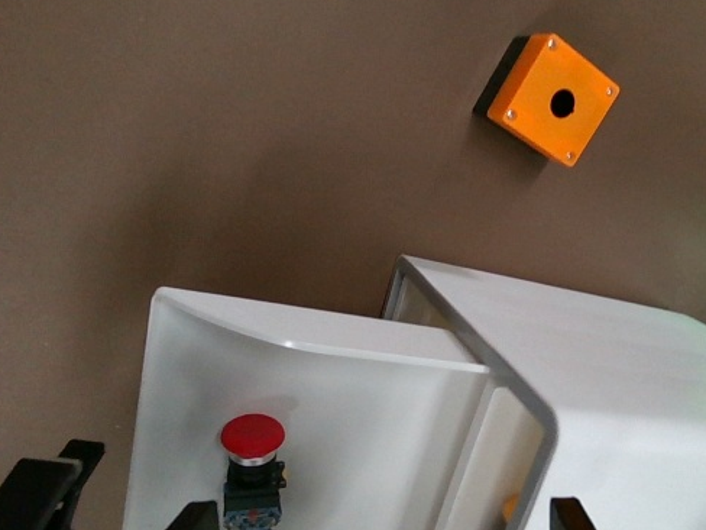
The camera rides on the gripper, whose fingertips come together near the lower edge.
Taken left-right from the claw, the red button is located four inches to the left.
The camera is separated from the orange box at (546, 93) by seventeen inches.
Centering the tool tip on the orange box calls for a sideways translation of four inches to the right.
